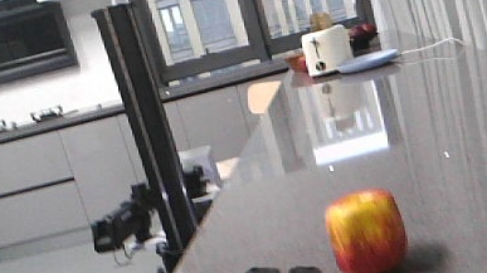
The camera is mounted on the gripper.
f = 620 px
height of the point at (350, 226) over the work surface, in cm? approximately 5.5 cm
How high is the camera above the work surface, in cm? approximately 22.2 cm
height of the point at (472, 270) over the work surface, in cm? approximately 0.0 cm
